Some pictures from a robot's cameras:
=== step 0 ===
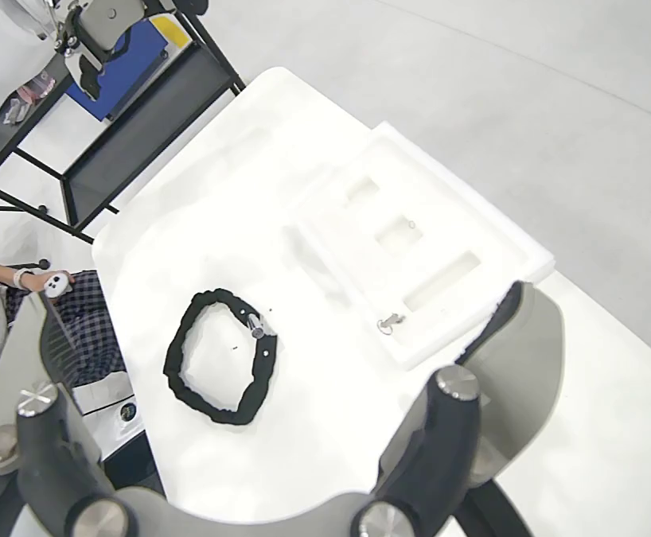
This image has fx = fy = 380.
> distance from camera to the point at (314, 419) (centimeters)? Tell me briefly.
50.7 cm from the camera.
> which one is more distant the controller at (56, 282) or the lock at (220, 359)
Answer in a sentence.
The controller is more distant.
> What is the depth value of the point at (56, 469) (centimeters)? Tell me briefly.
About 6.2 cm.
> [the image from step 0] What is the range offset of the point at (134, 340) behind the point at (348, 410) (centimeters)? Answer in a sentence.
The gap is 16.2 cm.
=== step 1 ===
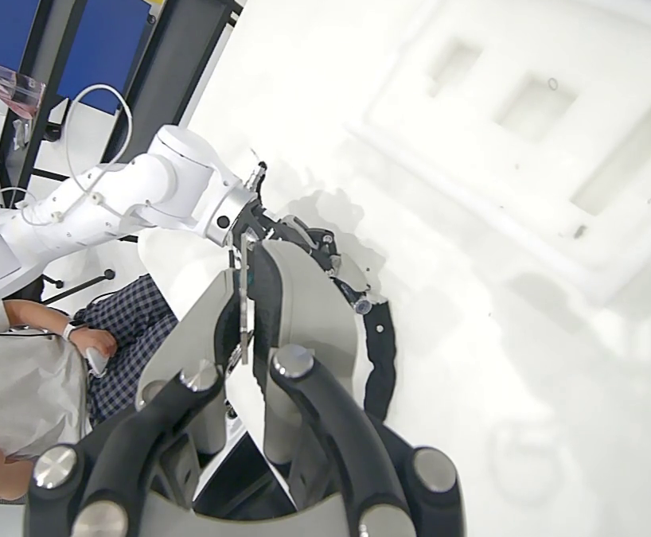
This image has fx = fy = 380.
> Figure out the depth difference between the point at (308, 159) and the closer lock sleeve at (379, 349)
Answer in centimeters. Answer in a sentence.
My estimate is 9.7 cm.
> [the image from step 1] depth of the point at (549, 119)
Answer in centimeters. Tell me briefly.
Around 34.7 cm.
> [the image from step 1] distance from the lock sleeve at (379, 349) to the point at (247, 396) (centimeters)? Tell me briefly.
roughly 22.7 cm
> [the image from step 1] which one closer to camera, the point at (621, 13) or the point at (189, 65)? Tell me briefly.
Closer: the point at (621, 13)
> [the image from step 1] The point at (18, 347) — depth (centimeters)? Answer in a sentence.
It's about 76.3 cm away.
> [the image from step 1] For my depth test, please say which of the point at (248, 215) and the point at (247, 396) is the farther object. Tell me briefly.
The point at (247, 396).
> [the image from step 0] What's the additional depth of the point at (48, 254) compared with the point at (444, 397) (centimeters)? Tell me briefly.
181.5 cm, approximately.
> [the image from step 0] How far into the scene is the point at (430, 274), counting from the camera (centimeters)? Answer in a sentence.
That's 49.5 cm.
